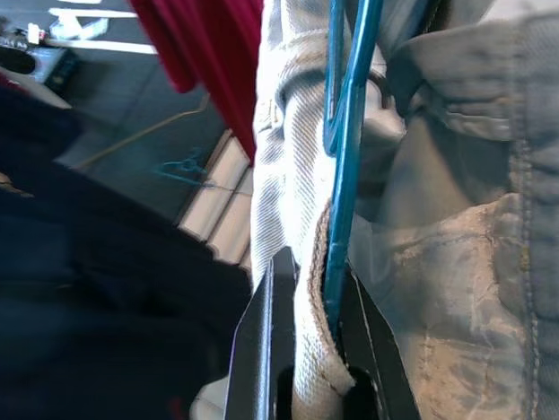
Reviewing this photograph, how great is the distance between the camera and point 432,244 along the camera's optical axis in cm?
11.8

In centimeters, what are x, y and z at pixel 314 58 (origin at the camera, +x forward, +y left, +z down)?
(11.5, -1.1, -4.8)

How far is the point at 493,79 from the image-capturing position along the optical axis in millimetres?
105

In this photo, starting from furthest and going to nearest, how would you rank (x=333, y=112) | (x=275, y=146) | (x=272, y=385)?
(x=275, y=146), (x=333, y=112), (x=272, y=385)

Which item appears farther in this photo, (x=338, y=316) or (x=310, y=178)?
(x=310, y=178)

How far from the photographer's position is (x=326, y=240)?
7.1cm

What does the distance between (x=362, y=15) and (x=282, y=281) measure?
54 millimetres

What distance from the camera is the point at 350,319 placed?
0.237 ft

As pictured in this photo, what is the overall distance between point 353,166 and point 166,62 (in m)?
0.695

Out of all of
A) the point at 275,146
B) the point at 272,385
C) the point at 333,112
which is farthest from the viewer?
the point at 275,146

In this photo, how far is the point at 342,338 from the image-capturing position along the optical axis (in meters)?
0.069

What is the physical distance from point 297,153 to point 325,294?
0.052m

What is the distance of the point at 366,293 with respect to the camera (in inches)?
3.06

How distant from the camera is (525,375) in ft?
0.304

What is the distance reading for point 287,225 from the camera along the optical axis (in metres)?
0.113

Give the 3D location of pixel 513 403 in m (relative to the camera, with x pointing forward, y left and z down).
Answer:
(0.093, -0.060, 0.050)

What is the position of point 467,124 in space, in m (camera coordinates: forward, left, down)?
(0.120, -0.062, -0.028)

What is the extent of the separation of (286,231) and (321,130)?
33 millimetres

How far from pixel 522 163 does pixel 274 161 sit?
7.7 centimetres

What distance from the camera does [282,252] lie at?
0.312 feet

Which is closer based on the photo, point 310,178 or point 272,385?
point 272,385

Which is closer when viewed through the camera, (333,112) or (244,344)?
(244,344)
